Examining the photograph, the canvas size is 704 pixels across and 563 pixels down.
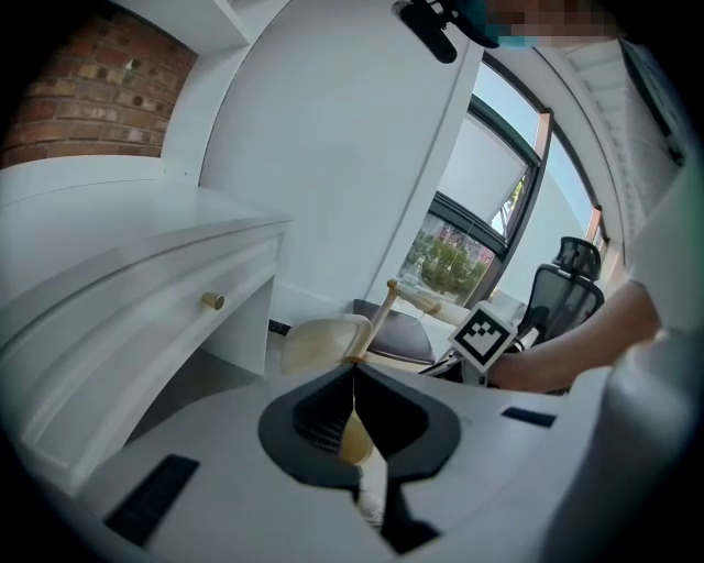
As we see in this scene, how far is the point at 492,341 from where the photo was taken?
0.506ft

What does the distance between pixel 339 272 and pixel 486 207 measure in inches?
49.57

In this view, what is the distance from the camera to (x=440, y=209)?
0.95 metres

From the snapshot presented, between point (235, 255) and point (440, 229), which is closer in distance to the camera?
point (235, 255)

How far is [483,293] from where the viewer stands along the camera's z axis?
115.2 cm

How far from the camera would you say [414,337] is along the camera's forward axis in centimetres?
72.5

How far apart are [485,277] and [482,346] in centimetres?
139.8

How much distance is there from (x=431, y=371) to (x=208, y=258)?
1.125 ft

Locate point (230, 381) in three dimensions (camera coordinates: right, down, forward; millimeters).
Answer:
(-552, 464, 594)

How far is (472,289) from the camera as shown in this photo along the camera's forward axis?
48.93 inches

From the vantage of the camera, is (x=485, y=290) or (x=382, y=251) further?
(x=485, y=290)

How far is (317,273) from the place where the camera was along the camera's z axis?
2.751 ft

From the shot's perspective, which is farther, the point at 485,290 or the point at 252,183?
the point at 485,290

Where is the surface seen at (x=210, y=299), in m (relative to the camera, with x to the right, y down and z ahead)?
(-0.173, 0.024, 0.168)

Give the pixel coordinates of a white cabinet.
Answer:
(166, 320)

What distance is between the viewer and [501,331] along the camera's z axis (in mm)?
152

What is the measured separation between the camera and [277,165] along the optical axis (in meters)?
0.64

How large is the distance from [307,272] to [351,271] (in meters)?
0.23
